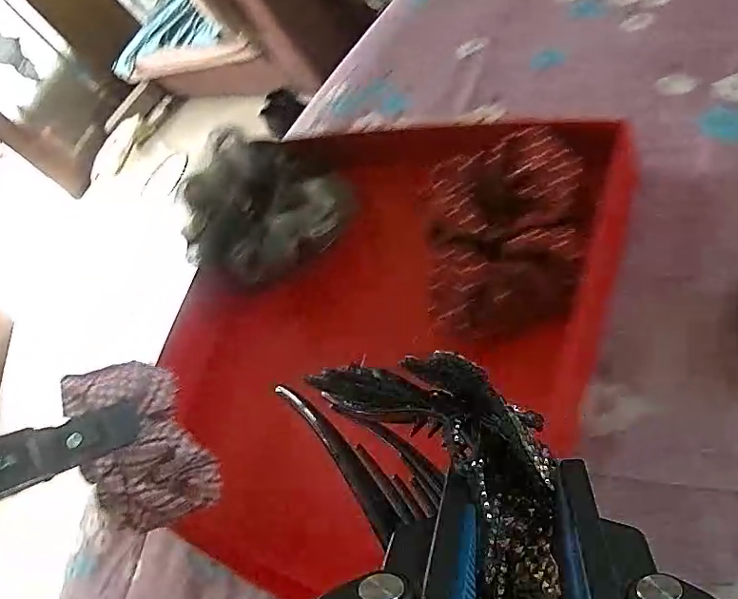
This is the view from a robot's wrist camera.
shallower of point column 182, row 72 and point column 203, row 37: point column 203, row 37
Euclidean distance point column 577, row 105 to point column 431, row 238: 0.12 m
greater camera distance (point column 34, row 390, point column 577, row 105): point column 34, row 390
